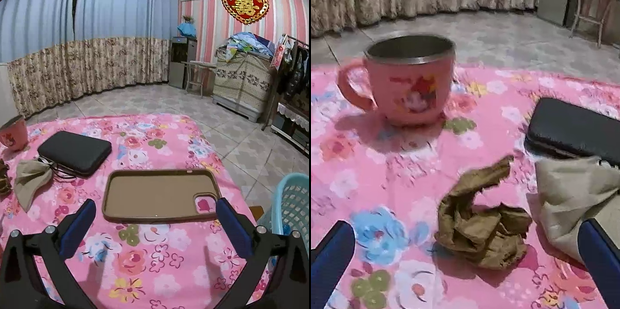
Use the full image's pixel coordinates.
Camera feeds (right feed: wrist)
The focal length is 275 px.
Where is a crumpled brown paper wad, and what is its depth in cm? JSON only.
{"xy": [482, 226], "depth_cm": 14.1}
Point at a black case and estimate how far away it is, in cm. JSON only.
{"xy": [597, 141], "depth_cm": 22.8}
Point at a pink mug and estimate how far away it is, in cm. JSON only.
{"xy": [404, 80], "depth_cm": 20.5}
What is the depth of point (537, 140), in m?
0.230
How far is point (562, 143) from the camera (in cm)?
22.4
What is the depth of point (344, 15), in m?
1.804
